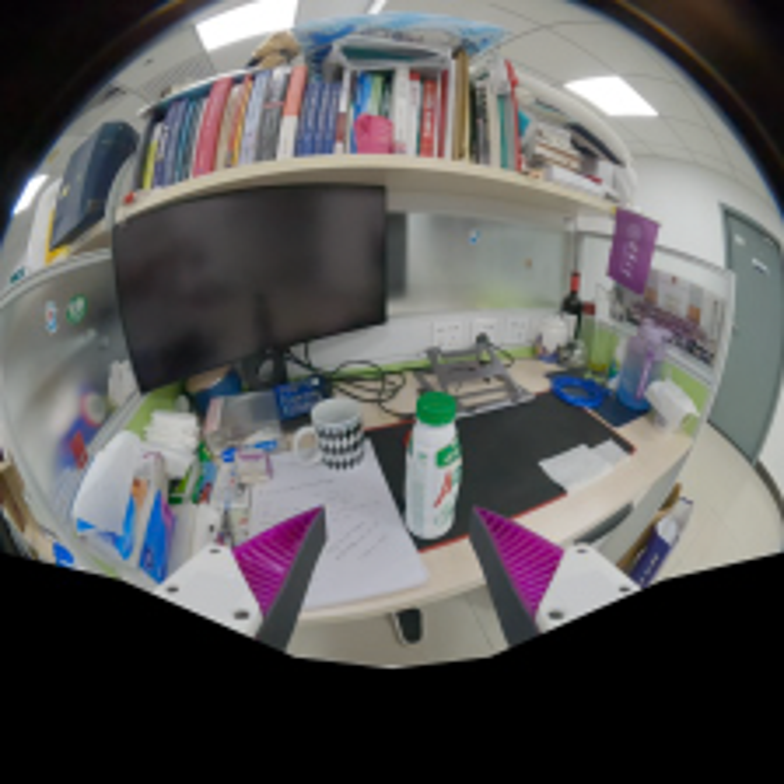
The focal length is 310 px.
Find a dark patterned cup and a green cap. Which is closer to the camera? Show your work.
Dark patterned cup: at (337, 435), depth: about 44.7 cm
Green cap: at (435, 411), depth: about 29.9 cm
Depths: 29.9 < 44.7
Closer: green cap
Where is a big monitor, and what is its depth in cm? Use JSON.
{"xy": [253, 278], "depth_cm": 49.1}
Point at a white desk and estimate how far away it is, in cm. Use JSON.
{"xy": [589, 484], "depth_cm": 42.5}
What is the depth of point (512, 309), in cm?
84.9
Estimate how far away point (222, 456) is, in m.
0.50
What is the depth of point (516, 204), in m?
0.69
